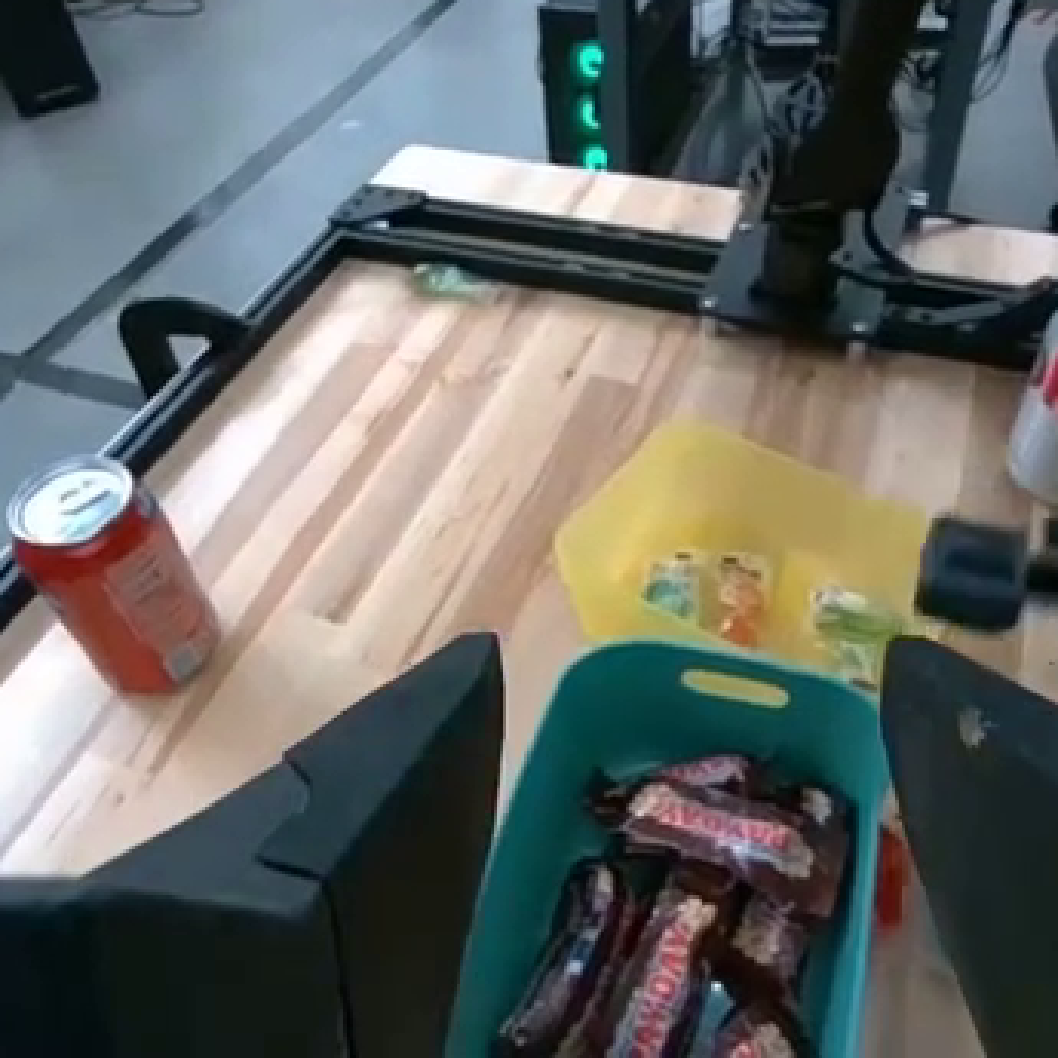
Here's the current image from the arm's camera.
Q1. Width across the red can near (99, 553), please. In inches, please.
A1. Approximately 2.6 inches.

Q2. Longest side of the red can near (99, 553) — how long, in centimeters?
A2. Approximately 12.9 centimeters.

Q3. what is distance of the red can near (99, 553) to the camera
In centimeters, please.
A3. Approximately 44.6 centimeters.

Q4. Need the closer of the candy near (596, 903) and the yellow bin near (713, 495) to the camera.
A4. The candy.

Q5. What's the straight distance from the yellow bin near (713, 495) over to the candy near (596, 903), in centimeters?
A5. Approximately 24.7 centimeters.

